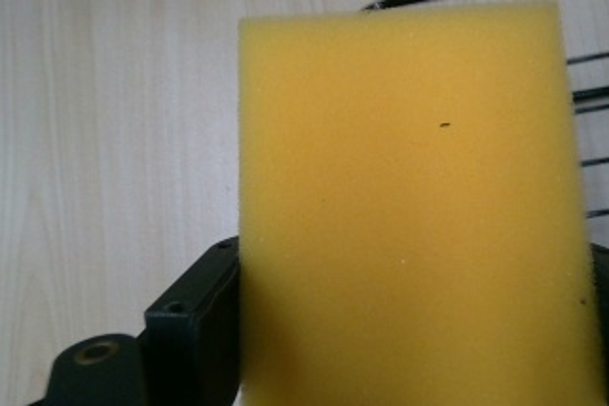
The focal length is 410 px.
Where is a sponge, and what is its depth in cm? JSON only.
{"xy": [424, 344], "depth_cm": 7.3}
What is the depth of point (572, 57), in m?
0.173
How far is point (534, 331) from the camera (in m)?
0.073
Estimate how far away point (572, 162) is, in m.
0.077
